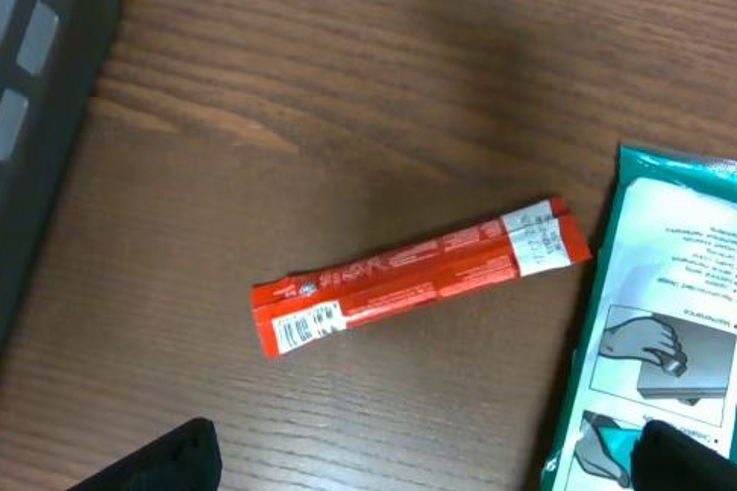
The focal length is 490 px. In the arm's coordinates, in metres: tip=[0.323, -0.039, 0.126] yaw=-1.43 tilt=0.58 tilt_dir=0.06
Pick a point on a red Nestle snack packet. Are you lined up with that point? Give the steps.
Red Nestle snack packet: at (322, 302)
Where the gripper would land: (404, 382)
Error right in the picture ≈ -0.038 m
Error up in the picture ≈ 0.037 m
Picture right, in the arm's axes = (cos(yaw), sin(yaw)) = (cos(-1.43), sin(-1.43)) = (0.140, -0.990)
Picture up, in the arm's axes = (-sin(yaw), cos(yaw)) = (0.990, 0.140)
Move = error right × picture right + error up × picture up = -0.038 × (0.140, -0.990) + 0.037 × (0.990, 0.140) = (0.031, 0.043) m
Goal = tip + move = (0.323, -0.039) + (0.031, 0.043) = (0.354, 0.004) m
Length of the move = √(0.031² + 0.043²) = 0.053 m
Lined up (within 0.02 m)? 0.053 ≥ 0.02, so no
